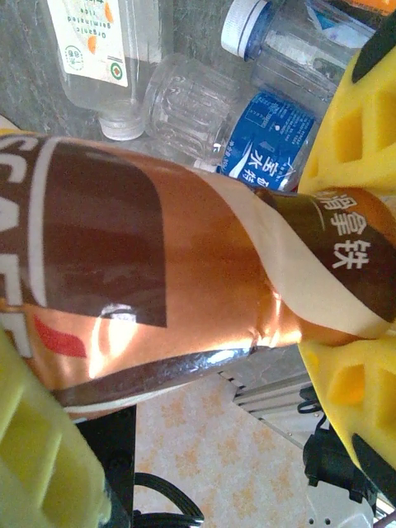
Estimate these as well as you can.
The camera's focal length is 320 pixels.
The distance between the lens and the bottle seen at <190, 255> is 5.4 cm.
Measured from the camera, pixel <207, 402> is 70.2 cm away.
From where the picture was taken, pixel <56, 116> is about 36.7 cm away.
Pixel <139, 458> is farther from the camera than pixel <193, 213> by 54.2 cm.
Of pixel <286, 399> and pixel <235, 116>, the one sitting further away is pixel <286, 399>.
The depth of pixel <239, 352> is 6.3 cm.
